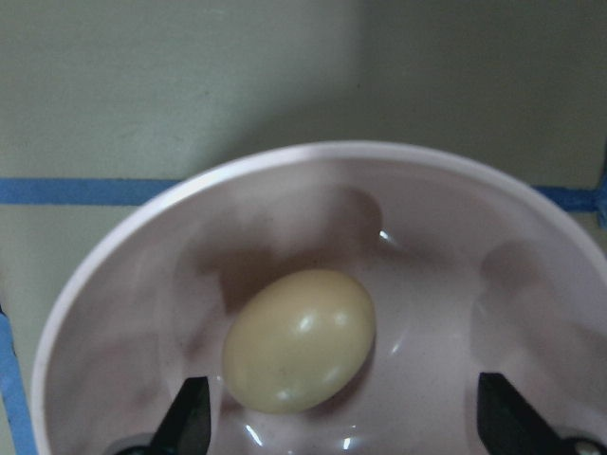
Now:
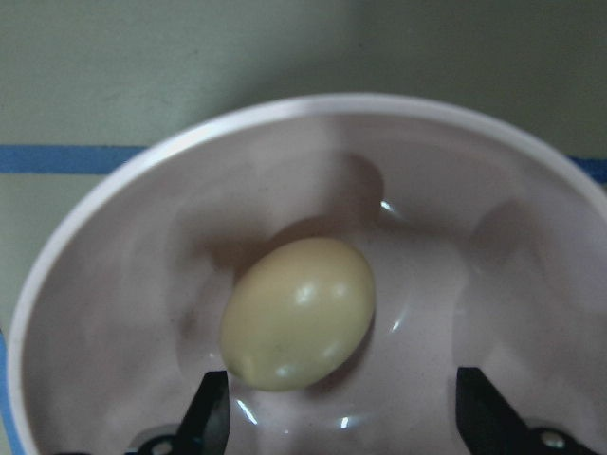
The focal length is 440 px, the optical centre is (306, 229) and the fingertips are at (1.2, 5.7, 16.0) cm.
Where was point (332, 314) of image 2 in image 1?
[332, 340]
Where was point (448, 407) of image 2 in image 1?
[448, 428]
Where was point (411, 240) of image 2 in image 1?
[409, 267]
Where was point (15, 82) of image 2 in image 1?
[38, 121]
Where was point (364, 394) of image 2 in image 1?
[366, 416]
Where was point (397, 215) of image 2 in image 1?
[396, 244]
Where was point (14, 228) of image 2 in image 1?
[34, 256]
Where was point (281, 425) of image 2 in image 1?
[285, 446]
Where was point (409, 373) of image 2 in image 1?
[409, 396]
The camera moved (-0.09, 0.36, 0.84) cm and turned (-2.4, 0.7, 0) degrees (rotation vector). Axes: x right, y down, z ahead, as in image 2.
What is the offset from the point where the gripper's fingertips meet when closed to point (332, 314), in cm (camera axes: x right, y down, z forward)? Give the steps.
Match in image 1: (332, 340)
Lens distortion: small
With the camera's turn undone = (332, 340) rotated by (2.4, -0.7, 0) degrees = (326, 321)
Parallax in y = 321 - 314 = 7 px, too small to triangulate
Depth: about 13.2 cm
Right of the camera = (x - centre x) * depth / focal length = (332 - 306) * 13.2 / 440 = 0.8 cm
Down from the camera = (y - centre y) * depth / focal length = (314 - 229) * 13.2 / 440 = 2.5 cm
Offset = (right, down, depth) - fingertips = (0.8, 2.5, 13.2) - (1.2, 5.7, 16.0) = (-0.4, -3.2, -2.8) cm
Is that point where the fingertips would close? no
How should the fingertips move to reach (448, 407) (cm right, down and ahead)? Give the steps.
Match in image 1: (448, 428)
Lens distortion: small
With the camera's turn undone = (448, 428) rotated by (2.4, -0.7, 0) degrees = (440, 405)
Parallax in x = 440 - 448 = -8 px, too small to triangulate
Depth: about 15.6 cm
Right of the camera = (x - centre x) * depth / focal length = (448 - 306) * 15.6 / 440 = 5.0 cm
Down from the camera = (y - centre y) * depth / focal length = (407 - 229) * 15.6 / 440 = 6.3 cm
Offset = (right, down, depth) - fingertips = (5.0, 6.3, 15.6) - (1.2, 5.7, 16.0) = (3.8, 0.6, -0.4) cm
Is that point where the fingertips would close? maybe
